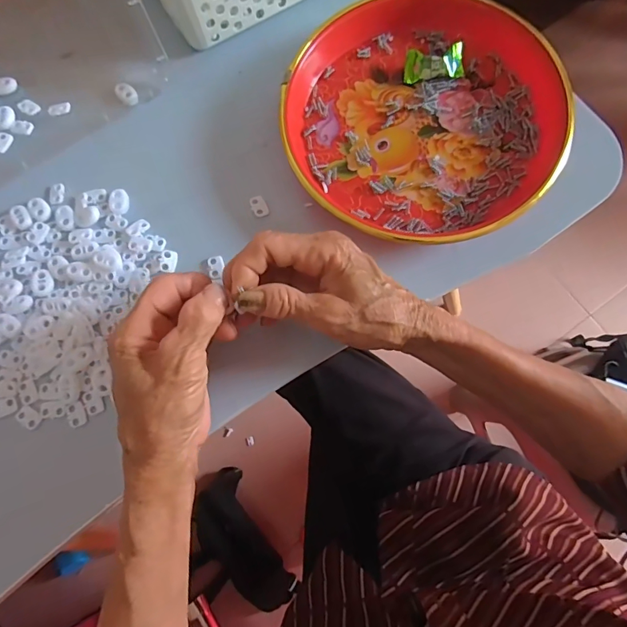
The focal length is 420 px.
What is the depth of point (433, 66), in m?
0.341
